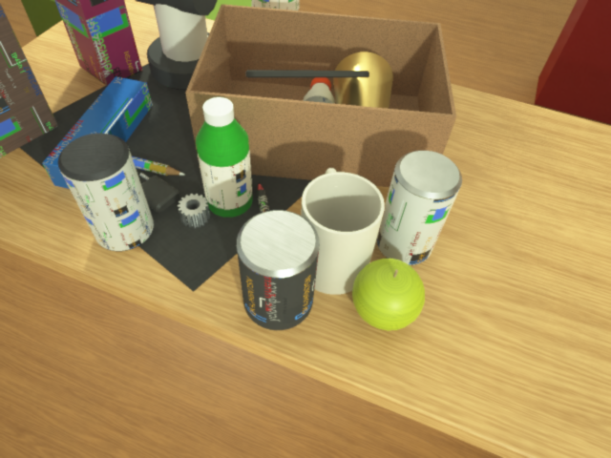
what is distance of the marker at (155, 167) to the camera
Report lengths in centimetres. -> 59.8 cm
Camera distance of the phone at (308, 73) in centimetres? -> 54.7 cm
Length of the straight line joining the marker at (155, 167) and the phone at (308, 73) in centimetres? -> 22.6 cm
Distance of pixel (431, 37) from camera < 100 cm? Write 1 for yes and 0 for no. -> 1
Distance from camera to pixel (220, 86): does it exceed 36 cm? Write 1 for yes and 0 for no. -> 1
